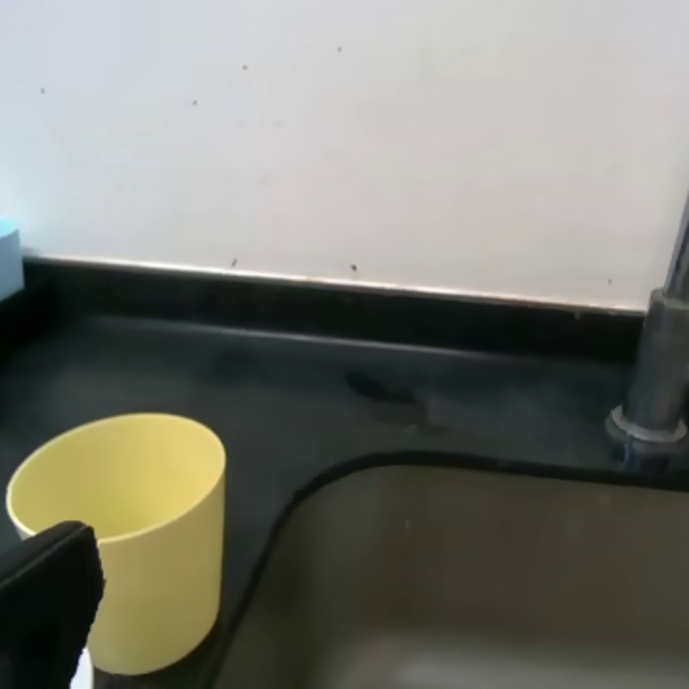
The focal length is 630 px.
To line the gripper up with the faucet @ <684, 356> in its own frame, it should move 16.7 centimeters right and 10.9 centimeters down.
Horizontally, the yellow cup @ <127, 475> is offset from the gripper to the left.
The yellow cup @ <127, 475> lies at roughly 27.9 centimeters from the camera.
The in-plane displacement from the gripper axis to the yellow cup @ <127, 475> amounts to 12.6 centimeters left and 10.5 centimeters down.
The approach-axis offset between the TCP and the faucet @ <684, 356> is 27.0 centimeters.
